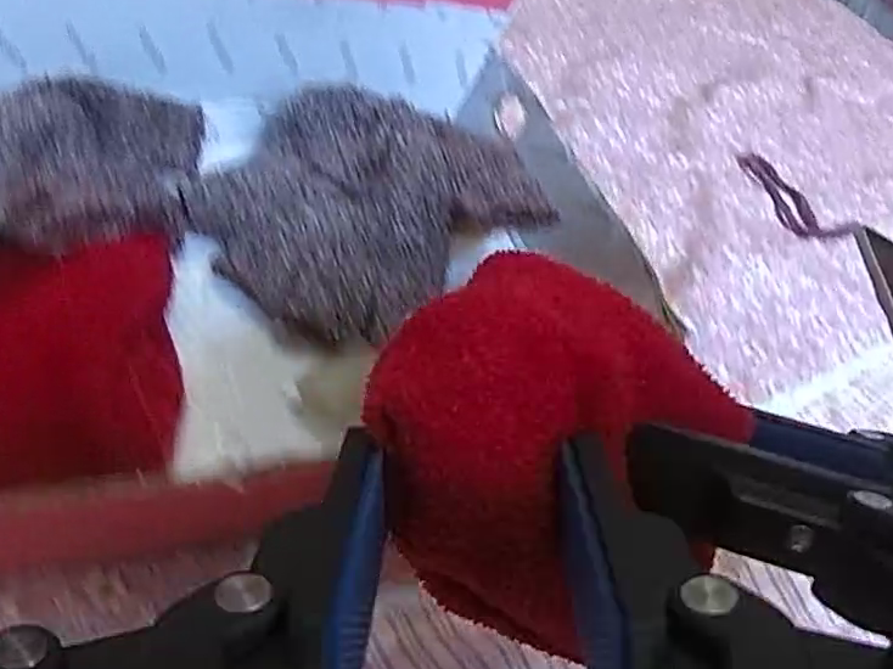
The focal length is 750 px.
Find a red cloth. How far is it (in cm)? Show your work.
Pixel: (527, 360)
Endpoints: (421, 580), (634, 304)
Span in pixels = √((634 − 421)² + (580 − 304)²) = 349 px
Real span ≈ 6.6 cm
Depth = focal length × real span ÷ span in pixels = 750 × 6.6 ÷ 349 = 14.2 cm
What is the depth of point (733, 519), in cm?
12.1
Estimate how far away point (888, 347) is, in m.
0.41
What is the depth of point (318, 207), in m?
0.28
